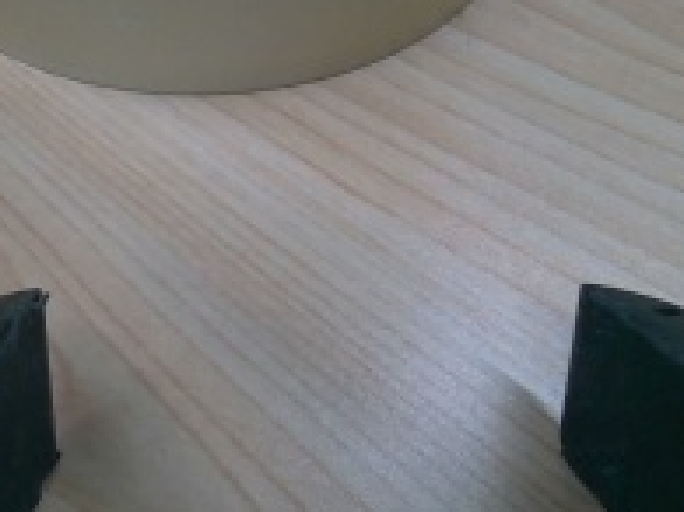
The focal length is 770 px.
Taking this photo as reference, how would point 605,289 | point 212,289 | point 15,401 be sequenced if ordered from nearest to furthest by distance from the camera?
1. point 15,401
2. point 605,289
3. point 212,289

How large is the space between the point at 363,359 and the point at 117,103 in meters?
0.06

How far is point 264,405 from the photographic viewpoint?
10.5 cm

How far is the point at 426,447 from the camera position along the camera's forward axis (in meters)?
0.10

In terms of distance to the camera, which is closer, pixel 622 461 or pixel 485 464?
pixel 622 461

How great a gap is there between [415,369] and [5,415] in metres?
0.06

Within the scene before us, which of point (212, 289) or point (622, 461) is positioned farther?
point (212, 289)

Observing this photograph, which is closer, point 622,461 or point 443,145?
point 622,461

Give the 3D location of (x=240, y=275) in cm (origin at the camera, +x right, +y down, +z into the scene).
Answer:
(-1.6, 0.3, 11.5)

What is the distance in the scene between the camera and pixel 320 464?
0.10 m

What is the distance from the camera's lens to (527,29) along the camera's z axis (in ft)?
0.49

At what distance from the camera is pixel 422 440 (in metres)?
0.10

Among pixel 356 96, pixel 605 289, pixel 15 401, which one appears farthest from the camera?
pixel 356 96

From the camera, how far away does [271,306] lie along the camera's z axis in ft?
0.37

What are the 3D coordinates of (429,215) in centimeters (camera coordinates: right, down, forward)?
(1.4, -0.6, 12.5)

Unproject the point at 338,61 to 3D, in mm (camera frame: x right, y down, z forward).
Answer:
(-1, -34, 136)

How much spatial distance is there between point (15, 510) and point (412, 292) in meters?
0.07

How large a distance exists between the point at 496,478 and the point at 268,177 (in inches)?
2.28

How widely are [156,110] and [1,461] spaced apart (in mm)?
78

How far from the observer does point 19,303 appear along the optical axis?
0.255 ft

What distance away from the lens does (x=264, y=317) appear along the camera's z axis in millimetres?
112

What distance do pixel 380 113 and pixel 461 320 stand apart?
0.04 metres

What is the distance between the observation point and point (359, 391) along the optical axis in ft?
0.35
